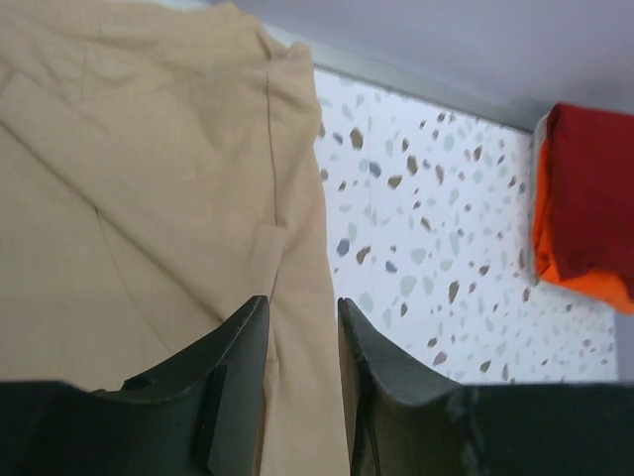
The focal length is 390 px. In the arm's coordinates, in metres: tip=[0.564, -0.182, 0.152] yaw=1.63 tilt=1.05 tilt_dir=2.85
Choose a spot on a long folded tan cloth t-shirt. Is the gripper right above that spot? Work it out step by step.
Long folded tan cloth t-shirt: at (129, 178)
Spot straight below the gripper: (206, 294)
Gap right in the image ≈ -0.052 m
Gap up in the image ≈ 0.074 m
Image right, in the arm's axes = (cos(yaw), sin(yaw)) = (cos(1.63), sin(1.63)) = (-0.059, 0.998)
Image up, in the arm's axes = (-sin(yaw), cos(yaw)) = (-0.998, -0.059)
Move = gap right × image right + gap up × image up = -0.052 × (-0.059, 0.998) + 0.074 × (-0.998, -0.059) = (-0.071, -0.056) m
Target = tip + move = (0.564, -0.182) + (-0.071, -0.056) = (0.493, -0.238) m
Length of the move = √((-0.071)² + (-0.056)²) = 0.090 m
Lined up (within 0.02 m)? 0.090 ≥ 0.02, so no
